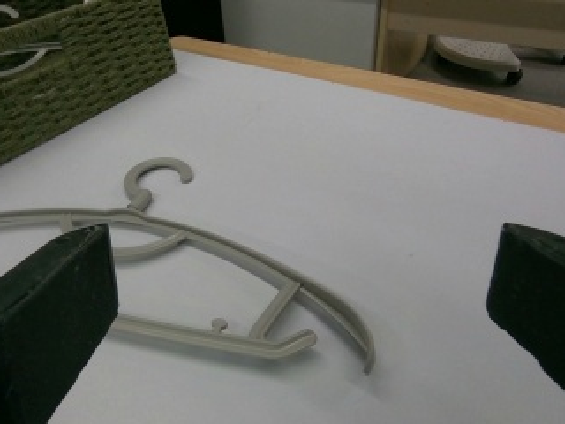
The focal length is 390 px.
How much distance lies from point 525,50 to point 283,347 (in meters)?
2.226

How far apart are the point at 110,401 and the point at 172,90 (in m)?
0.402

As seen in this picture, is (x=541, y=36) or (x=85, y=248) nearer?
(x=85, y=248)

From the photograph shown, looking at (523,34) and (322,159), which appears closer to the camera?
(322,159)

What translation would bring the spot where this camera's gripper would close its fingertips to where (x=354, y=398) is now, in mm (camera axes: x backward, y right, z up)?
(-97, 35, -95)

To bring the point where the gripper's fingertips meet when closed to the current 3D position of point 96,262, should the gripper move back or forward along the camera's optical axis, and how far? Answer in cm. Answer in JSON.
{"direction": "back", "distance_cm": 3.2}

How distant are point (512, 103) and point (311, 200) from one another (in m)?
0.282

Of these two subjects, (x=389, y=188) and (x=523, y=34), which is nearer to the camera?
(x=389, y=188)

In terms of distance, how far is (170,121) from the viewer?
1.470 feet

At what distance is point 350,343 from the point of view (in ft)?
0.763

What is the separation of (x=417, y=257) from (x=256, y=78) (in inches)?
13.65

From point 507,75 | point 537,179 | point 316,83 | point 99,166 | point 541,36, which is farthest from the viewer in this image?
point 507,75

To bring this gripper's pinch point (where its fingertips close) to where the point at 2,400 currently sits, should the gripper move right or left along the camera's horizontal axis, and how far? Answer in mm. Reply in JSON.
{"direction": "left", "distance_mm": 46}

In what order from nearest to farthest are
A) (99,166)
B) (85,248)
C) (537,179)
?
(85,248) → (537,179) → (99,166)

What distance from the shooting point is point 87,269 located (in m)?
0.077

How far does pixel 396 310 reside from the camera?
0.248m

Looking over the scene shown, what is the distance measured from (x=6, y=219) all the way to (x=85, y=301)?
32.7 cm

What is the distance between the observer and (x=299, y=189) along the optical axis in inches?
13.43

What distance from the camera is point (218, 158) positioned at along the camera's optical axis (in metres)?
0.384

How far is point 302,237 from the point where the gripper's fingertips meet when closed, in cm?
18.6

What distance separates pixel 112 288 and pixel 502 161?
36.1 centimetres

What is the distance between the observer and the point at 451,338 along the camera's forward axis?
0.761ft

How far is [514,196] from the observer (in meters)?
0.317

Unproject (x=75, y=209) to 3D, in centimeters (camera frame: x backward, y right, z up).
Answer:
(-33.3, -18.5, 0.2)

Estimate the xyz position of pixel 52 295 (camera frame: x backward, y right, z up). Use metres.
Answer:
(-0.065, -0.040, -0.015)

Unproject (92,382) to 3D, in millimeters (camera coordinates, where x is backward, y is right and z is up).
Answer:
(-221, -112, -101)

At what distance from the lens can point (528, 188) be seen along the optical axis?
324 millimetres
